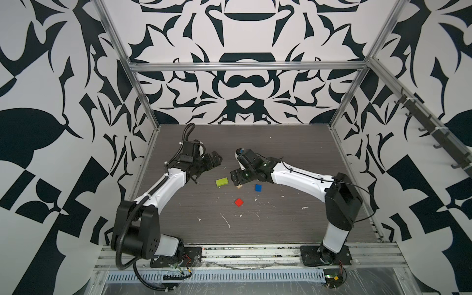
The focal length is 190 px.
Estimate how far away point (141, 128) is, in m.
1.08
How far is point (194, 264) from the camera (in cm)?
73.1
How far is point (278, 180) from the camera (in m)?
0.60
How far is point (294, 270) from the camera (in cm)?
72.6
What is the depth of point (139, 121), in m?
1.10
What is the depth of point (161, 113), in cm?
120.6
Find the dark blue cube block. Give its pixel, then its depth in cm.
(259, 188), 94.9 cm
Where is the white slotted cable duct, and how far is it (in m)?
(273, 275), 0.716 m
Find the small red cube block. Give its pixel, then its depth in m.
(239, 202), 0.896 m
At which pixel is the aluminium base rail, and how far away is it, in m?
(218, 256), 0.765 m
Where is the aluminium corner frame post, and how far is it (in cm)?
(150, 109), 116.8 cm
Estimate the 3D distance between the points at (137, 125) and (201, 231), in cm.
69.0
